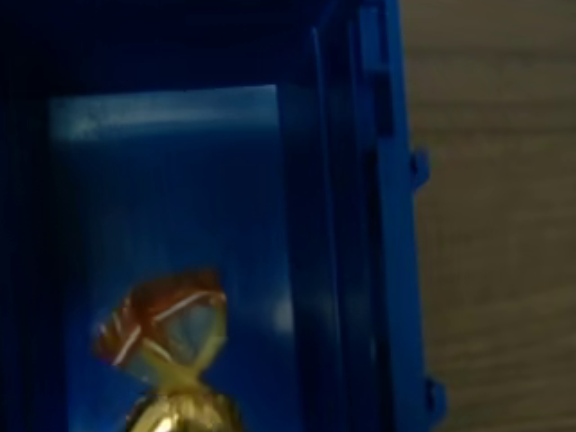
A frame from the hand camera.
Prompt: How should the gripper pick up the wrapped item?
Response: Reach down into the container and grip the wrapped item gently around its gold body, since the twisted clear end is flimsy and could tear.

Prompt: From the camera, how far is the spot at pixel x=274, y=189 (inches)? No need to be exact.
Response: 8

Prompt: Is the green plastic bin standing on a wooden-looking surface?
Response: The bin on the wooden-looking surface is blue, not green.

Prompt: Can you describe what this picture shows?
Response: A dim, slightly blurry view down into a blue plastic container on a brown wood-grain surface, with what looks like a candy in a gold wrapper with a twisted, see-through red and yellow end lying inside and partly cut off by the bottom of the picture.

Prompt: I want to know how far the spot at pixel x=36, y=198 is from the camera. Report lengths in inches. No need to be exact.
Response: 7

